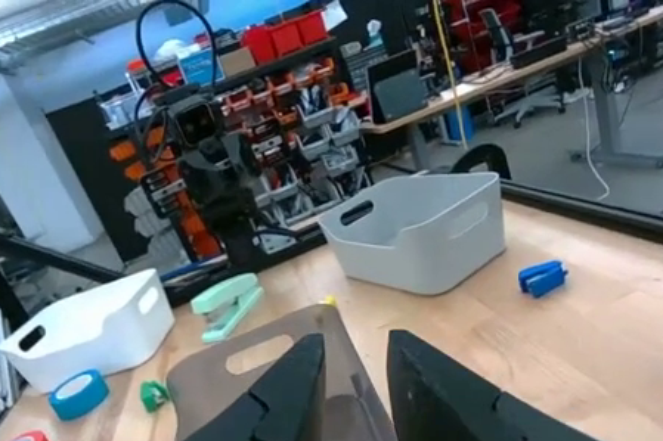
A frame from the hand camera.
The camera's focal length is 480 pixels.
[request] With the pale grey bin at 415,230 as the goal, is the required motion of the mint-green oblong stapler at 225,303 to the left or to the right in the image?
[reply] right
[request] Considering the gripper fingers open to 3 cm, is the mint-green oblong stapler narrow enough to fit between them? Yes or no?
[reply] no
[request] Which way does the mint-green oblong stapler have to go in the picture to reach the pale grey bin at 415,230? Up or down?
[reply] up
